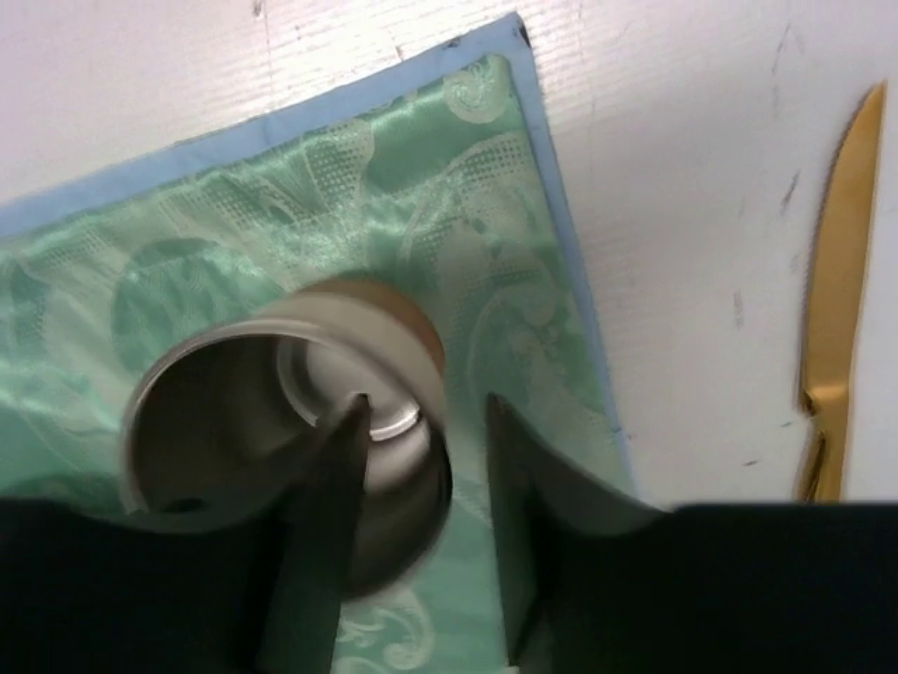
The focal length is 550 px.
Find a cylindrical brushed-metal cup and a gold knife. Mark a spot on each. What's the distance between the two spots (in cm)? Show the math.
Cylindrical brushed-metal cup: at (247, 385), depth: about 18.2 cm
Gold knife: at (839, 266), depth: about 19.7 cm
Gap in the image plane: about 21.2 cm
Depth gap = 19.7 - 18.2 = 1.5 cm
Straight-line distance = sqrt(gap in the image plane^2 + depth gap^2) = sqrt(21.2^2 + 1.5^2) = 21.3 cm
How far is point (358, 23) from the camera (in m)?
0.18
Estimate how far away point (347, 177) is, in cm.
19.6
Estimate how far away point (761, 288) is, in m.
0.20
